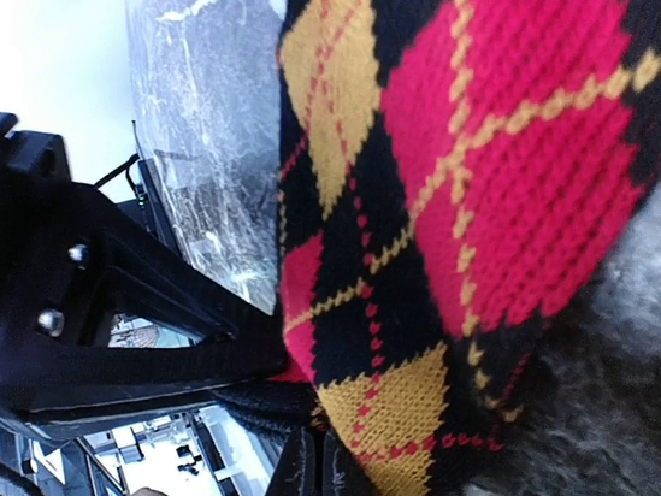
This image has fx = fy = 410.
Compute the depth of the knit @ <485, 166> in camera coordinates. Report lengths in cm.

4.5 centimeters, roughly.

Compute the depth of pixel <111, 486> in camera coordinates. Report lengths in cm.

268.1 centimeters, roughly.

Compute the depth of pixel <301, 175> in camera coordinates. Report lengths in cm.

8.2 centimeters, roughly.

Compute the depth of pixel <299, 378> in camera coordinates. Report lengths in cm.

10.4 centimeters, roughly.

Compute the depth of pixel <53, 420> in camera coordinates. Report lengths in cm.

8.5 centimeters, roughly.

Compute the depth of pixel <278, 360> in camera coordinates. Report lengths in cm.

10.6 centimeters, roughly.

